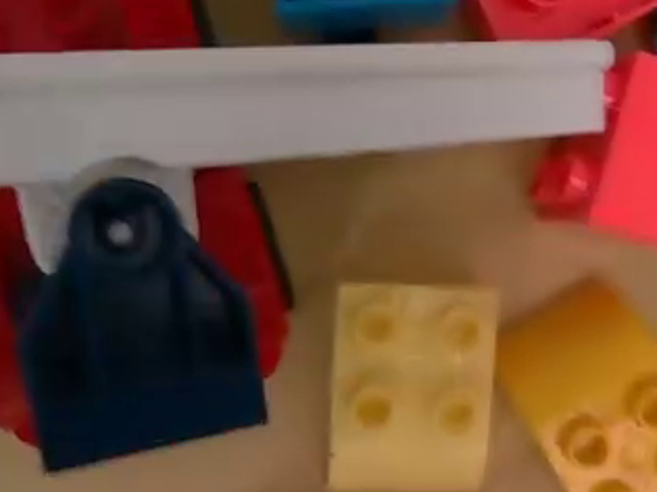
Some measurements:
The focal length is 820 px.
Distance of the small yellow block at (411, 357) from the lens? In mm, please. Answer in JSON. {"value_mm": 161}
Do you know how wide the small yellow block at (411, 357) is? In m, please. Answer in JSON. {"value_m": 0.032}
